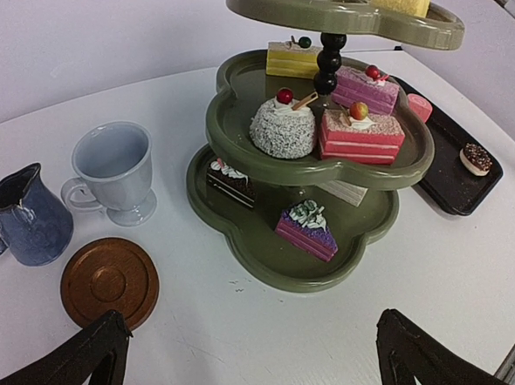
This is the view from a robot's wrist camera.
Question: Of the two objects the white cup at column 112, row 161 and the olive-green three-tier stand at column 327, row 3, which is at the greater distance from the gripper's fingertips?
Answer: The white cup.

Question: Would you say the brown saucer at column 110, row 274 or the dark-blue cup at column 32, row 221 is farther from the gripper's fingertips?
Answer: The dark-blue cup.

